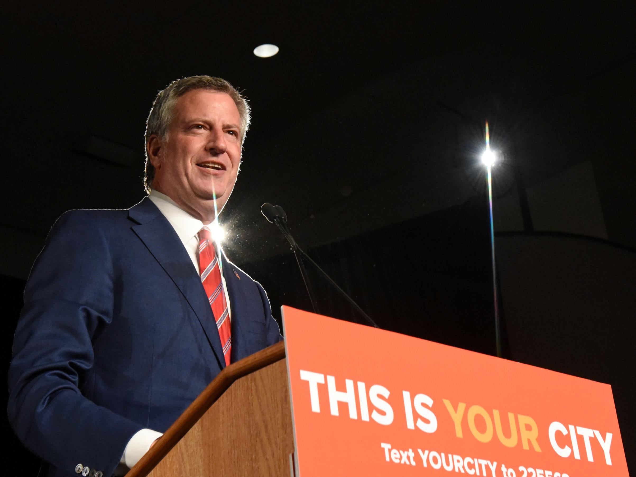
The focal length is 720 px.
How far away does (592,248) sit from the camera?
3289 millimetres

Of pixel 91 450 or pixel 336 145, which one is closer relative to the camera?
pixel 91 450

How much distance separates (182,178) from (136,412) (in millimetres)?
651

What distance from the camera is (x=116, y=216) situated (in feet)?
5.04

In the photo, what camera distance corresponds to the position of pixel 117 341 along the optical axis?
139 cm

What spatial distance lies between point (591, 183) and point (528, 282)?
22.7 inches

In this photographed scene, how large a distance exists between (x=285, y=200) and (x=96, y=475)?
1877 millimetres

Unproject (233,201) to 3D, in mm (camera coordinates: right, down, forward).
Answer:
(-316, -137, 2693)

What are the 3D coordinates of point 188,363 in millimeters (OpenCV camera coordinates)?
(-248, 240, 1386)

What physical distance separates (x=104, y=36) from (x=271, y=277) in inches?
44.0

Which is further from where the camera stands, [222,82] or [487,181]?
[487,181]

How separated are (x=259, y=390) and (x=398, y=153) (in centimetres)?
250

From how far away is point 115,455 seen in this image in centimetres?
107

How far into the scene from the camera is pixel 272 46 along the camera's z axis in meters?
3.00

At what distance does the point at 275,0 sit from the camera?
9.70ft

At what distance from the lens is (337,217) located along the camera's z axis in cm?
302

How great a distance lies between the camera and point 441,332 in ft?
10.4

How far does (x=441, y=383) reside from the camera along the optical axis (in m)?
0.86

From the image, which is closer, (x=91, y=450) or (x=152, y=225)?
(x=91, y=450)

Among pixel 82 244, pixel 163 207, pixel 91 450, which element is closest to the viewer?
pixel 91 450

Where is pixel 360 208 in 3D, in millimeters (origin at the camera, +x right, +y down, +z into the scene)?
(184, -129, 3088)

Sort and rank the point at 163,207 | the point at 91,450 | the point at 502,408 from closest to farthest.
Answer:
the point at 502,408
the point at 91,450
the point at 163,207

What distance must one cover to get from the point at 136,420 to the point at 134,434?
26 centimetres
